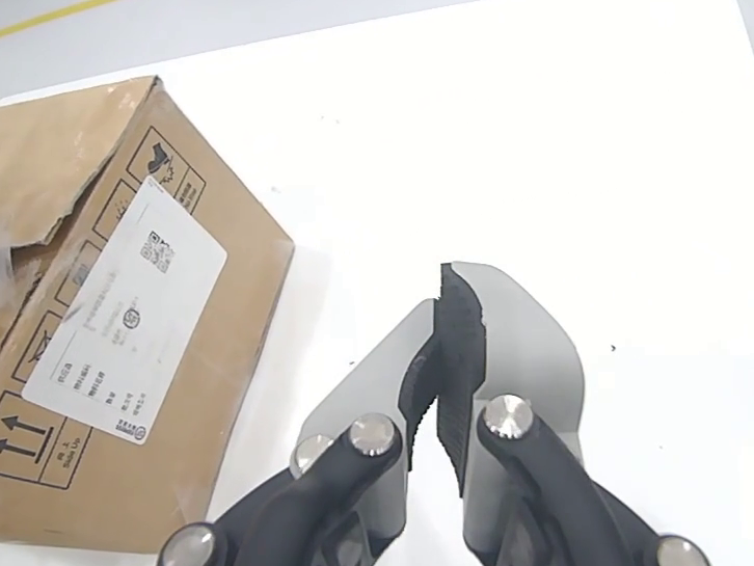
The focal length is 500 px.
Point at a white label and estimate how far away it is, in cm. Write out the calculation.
Position in the image: (107, 366)
Edges: (80, 421), (193, 217)
Size in the image = sqrt((193 - 80)^2 + (421 - 217)^2) = 233 px
Actual size: about 12.7 cm
Distance from the camera = focal length * actual size / size in the image = 500 * 12.7 / 233 = 27.3 cm
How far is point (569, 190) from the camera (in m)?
0.367
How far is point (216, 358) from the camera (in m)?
0.322
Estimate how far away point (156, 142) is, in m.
0.275
